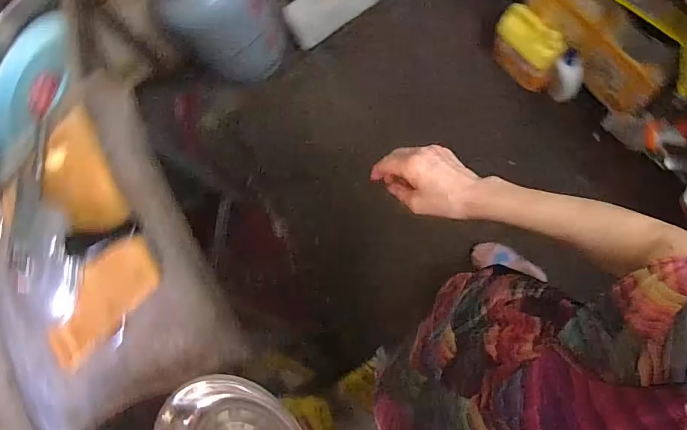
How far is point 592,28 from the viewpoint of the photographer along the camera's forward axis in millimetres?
1067

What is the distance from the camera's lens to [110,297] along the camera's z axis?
0.640 meters

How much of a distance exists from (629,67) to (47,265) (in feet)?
4.639

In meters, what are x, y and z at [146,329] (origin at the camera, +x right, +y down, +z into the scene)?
(-0.304, 0.176, 0.640)

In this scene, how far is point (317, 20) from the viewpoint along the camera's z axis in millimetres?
1407

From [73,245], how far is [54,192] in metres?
0.111

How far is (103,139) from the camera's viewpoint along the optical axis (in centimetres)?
71.4

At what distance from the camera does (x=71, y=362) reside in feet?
2.124

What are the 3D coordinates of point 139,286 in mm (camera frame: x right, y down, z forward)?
(-310, 110, 639)

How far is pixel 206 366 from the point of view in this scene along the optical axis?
635 mm

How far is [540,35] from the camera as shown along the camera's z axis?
1135 millimetres

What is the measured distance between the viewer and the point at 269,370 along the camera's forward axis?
118.3 cm

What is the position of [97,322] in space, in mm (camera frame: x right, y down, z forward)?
(-398, 176, 647)

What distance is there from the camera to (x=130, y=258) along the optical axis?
64.3 cm
